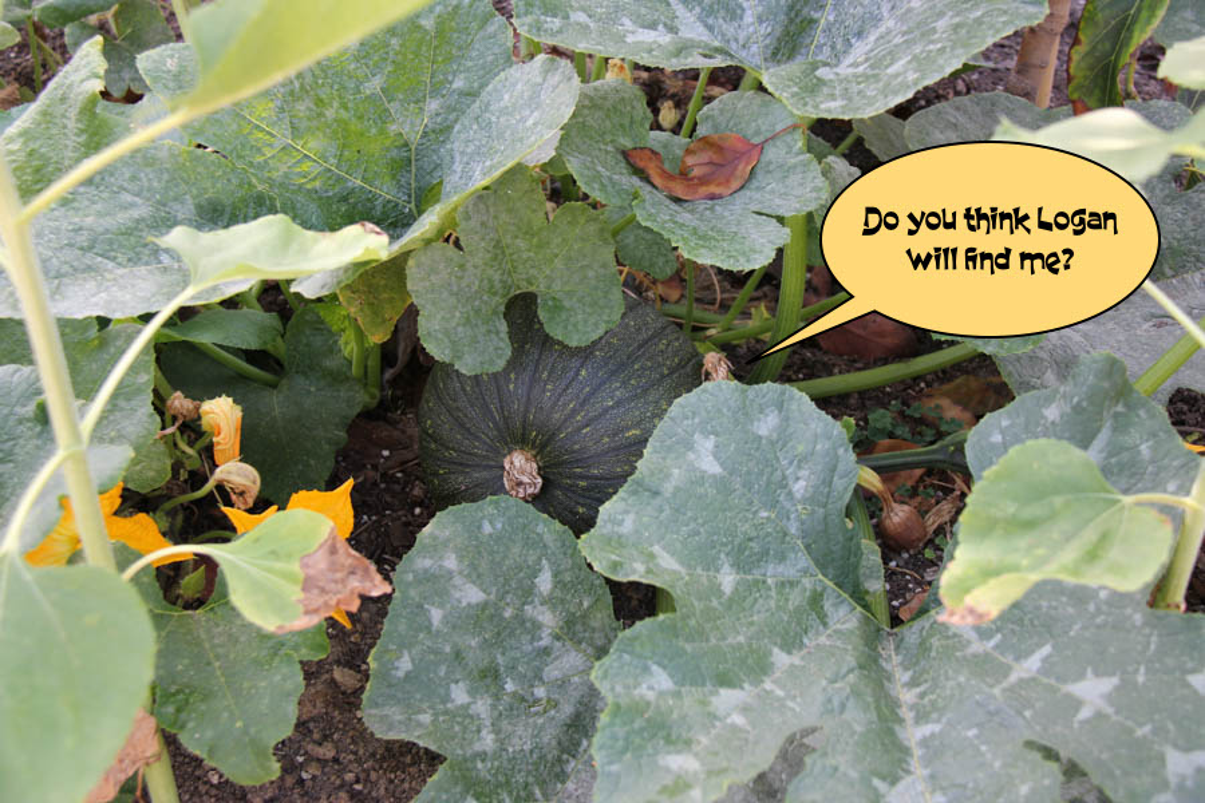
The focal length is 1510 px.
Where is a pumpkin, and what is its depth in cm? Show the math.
Position in the image: (554, 414)
Opposite edges: (423, 470), (696, 352)
Span in the image = sqrt((696 - 423)^2 + (470 - 352)^2) = 297 px
True span ≈ 25.1 cm
Distance = focal length * true span / span in the image = 1510 * 25.1 / 297 = 127.6 cm
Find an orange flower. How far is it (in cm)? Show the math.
Position in the image: (114, 526)
Opposite edges: (26, 553), (190, 554)
Span in the image = sqrt((190 - 26)^2 + (554 - 553)^2) = 164 px
True span ≈ 11.7 cm
Distance = focal length * true span / span in the image = 1510 * 11.7 / 164 = 107.7 cm
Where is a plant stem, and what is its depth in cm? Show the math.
Position in the image: (885, 372)
Opposite edges: (791, 386), (976, 351)
Span in the image = sqrt((976 - 791)^2 + (386 - 351)^2) = 188 px
True span ≈ 17.5 cm
Distance = focal length * true span / span in the image = 1510 * 17.5 / 188 = 140.6 cm
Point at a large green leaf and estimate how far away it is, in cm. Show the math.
Position in the image: (695, 220)
Opposite edges: (567, 131), (821, 204)
Span in the image = sqrt((821 - 567)^2 + (204 - 131)^2) = 264 px
True span ≈ 20.5 cm
Distance = focal length * true span / span in the image = 1510 * 20.5 / 264 = 117.3 cm
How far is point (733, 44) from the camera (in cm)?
122.5
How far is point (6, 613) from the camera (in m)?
0.80
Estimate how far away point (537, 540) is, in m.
1.11
